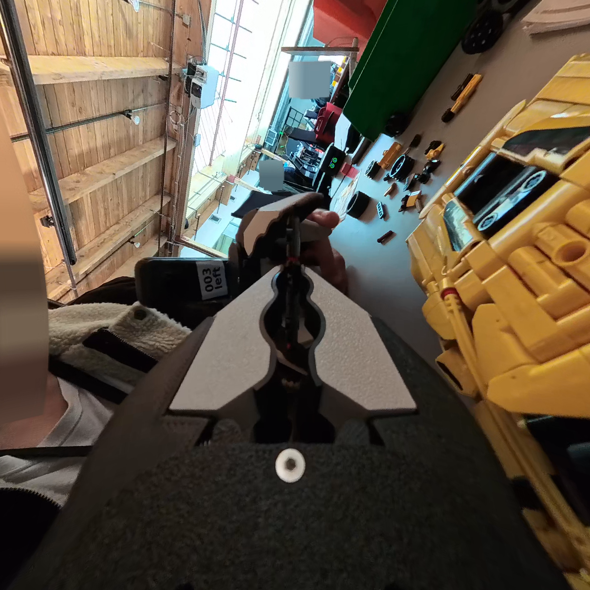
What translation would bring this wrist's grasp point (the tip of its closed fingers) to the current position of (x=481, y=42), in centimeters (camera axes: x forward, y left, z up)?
(10.9, -19.7, 25.2)

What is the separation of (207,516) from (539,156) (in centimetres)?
14.0

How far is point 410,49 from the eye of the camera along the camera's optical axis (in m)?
0.35

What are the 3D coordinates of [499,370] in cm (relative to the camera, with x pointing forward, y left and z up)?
(6.6, -5.5, -2.0)

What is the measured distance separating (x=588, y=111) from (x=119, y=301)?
47.7 centimetres

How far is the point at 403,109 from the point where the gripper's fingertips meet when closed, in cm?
42.1

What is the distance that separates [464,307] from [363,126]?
1.481ft

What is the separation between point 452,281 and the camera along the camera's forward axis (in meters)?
0.10

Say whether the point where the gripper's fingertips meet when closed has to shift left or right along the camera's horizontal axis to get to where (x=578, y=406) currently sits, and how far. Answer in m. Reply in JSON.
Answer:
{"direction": "right", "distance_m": 0.059}

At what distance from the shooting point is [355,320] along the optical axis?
94 mm

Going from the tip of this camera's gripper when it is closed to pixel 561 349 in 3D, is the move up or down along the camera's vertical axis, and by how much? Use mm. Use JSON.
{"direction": "down", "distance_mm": 28}

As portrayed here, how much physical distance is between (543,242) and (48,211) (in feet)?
14.19

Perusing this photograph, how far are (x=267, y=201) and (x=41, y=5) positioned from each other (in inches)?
123.52

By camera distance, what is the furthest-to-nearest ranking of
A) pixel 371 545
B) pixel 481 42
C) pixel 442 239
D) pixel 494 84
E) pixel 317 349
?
pixel 481 42 > pixel 494 84 > pixel 442 239 > pixel 317 349 > pixel 371 545

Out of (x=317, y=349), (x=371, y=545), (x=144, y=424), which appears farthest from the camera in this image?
(x=317, y=349)

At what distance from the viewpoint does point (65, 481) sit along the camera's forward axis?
0.22m

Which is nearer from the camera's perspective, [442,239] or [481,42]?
[442,239]

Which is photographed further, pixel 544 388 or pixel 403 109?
pixel 403 109

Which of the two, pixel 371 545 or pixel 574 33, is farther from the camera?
pixel 574 33

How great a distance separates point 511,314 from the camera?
69mm

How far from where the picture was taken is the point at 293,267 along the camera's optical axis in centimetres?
13.2

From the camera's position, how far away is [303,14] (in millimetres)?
4642

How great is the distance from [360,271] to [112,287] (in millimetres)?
382

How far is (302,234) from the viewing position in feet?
0.61

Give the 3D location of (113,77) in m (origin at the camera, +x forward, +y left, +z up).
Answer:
(2.921, 2.145, 2.562)

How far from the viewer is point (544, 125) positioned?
0.318 feet

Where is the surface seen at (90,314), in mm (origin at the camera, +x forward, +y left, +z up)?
(327, 270, -26)
